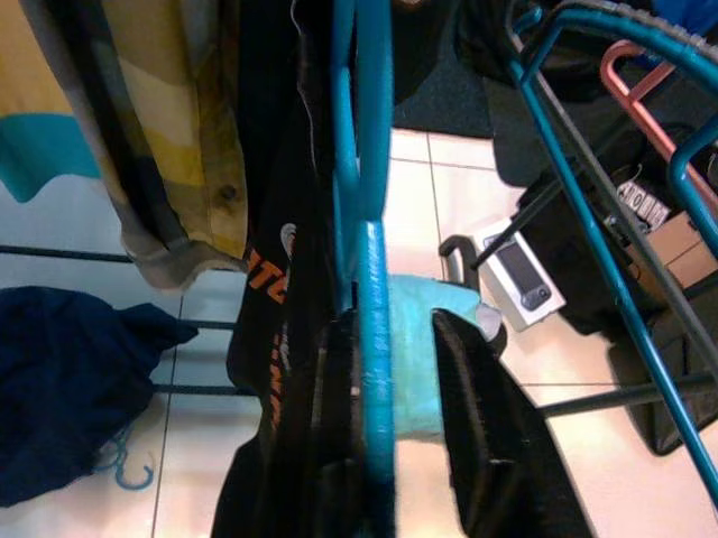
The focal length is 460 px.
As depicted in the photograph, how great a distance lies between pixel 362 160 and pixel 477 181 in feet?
3.68

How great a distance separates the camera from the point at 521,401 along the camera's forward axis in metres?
0.08

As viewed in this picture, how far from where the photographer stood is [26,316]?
706 millimetres

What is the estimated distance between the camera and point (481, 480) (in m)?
0.07

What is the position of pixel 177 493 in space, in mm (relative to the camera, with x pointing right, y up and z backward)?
(-314, -406, -773)

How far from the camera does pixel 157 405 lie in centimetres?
81.9

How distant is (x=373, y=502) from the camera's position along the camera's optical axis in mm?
70

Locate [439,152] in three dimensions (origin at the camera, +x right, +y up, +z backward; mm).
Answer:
(205, 275, -1167)

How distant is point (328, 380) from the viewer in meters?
0.08

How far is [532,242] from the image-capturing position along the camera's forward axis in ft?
3.47

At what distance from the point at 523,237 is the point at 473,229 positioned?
0.386 ft

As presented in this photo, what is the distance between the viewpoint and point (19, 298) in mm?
710

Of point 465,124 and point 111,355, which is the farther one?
point 465,124

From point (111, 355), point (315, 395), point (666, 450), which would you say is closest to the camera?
point (315, 395)

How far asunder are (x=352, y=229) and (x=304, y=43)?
65 millimetres

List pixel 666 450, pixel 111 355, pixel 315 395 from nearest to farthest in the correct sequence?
pixel 315 395, pixel 111 355, pixel 666 450

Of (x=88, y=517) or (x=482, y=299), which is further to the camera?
(x=482, y=299)

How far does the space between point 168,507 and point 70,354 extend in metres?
0.31

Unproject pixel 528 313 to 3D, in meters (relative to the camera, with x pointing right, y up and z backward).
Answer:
(0.373, -0.119, -0.992)

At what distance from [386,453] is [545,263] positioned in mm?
1071

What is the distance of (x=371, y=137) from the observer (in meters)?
0.08

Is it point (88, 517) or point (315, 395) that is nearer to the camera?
point (315, 395)

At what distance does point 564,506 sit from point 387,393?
3.1cm
